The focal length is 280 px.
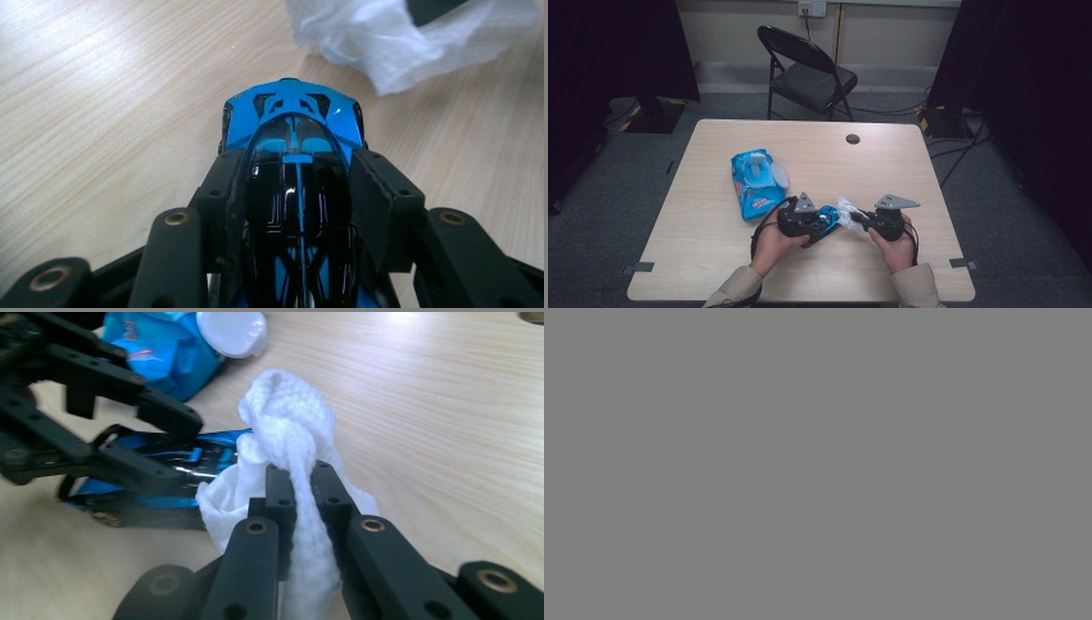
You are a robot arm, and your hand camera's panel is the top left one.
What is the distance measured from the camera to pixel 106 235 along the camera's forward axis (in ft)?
0.414

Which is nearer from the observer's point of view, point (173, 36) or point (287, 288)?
point (287, 288)

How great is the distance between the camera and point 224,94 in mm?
169

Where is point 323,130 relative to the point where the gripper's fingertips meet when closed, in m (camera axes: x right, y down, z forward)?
(0.012, -0.017, 0.001)

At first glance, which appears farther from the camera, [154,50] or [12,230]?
[154,50]

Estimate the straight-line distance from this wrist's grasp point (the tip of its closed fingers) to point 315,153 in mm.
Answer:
17

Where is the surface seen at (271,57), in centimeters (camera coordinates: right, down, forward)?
(-0.1, -6.5, 18.6)

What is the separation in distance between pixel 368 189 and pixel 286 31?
0.156m

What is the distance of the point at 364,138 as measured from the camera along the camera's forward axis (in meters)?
0.115

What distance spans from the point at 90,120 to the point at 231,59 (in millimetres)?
92

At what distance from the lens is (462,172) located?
14.7 cm

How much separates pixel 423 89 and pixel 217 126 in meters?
0.131

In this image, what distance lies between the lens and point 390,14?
112mm

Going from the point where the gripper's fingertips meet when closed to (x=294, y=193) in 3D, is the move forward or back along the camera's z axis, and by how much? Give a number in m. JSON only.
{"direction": "back", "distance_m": 0.025}

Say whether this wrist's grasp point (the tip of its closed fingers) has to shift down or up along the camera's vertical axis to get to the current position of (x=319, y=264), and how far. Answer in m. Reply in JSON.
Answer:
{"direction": "down", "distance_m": 0.025}

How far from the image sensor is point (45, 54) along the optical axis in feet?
0.597

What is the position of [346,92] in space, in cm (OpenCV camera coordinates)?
(4.6, -3.8, 17.2)

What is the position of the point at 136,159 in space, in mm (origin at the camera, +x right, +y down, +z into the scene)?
(-71, 3, 146)

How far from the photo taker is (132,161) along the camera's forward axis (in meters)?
0.145

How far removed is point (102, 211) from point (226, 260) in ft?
0.295

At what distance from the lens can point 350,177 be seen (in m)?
0.093

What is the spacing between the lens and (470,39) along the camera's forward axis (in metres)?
0.113

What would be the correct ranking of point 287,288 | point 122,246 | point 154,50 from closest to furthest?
point 287,288 → point 122,246 → point 154,50

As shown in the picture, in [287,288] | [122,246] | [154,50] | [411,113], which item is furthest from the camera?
[154,50]

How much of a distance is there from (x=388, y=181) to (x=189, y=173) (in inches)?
3.97

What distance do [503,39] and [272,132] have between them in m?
0.105

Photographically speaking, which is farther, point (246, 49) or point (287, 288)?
point (246, 49)
